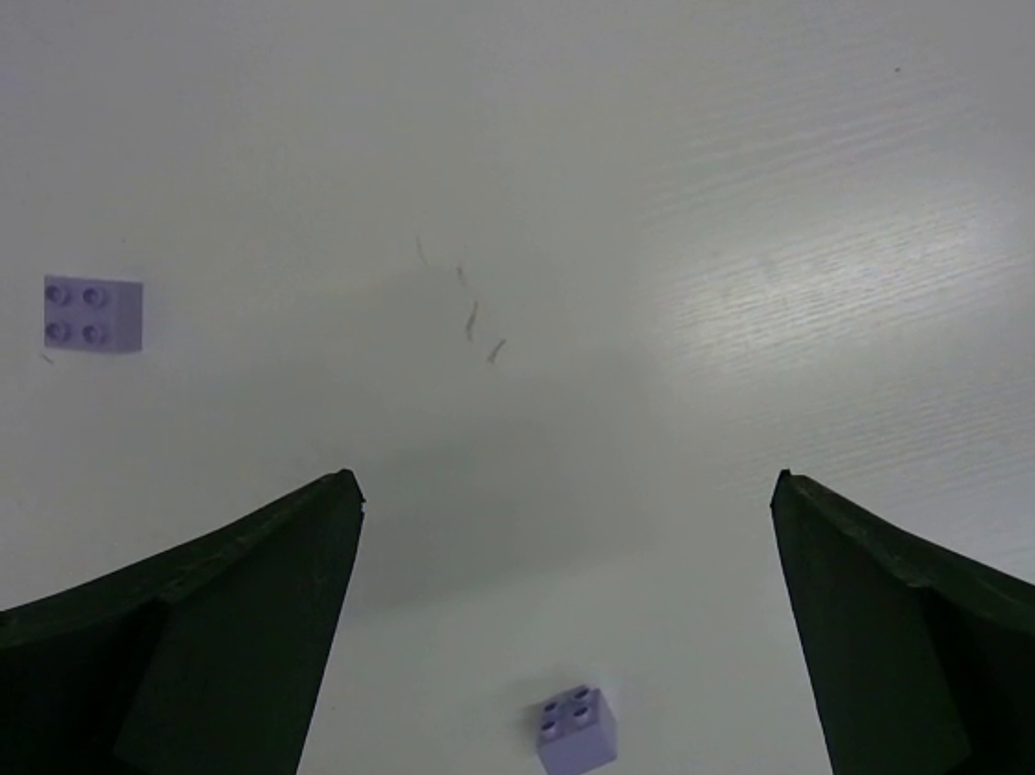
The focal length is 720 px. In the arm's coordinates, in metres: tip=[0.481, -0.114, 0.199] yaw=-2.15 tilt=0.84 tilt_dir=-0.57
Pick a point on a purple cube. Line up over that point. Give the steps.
Purple cube: at (93, 315)
Spot straight below the gripper: (586, 425)
Offset right in the picture: about -0.214 m
Offset up in the picture: about 0.051 m
Picture right, in the arm's axes = (cos(yaw), sin(yaw)) = (cos(-2.15), sin(-2.15)) = (-0.547, -0.837)
Picture up, in the arm's axes = (-sin(yaw), cos(yaw)) = (0.837, -0.547)
Move = offset right * picture right + offset up * picture up = -0.214 * (-0.547, -0.837) + 0.051 * (0.837, -0.547) = (0.160, 0.151) m
Goal = tip + move = (0.481, -0.114) + (0.160, 0.151) = (0.641, 0.037) m
Distance to move = sqrt(0.160^2 + 0.151^2) = 0.220 m
Already lined up (within 0.02 m)? 0.220 >= 0.02, so no
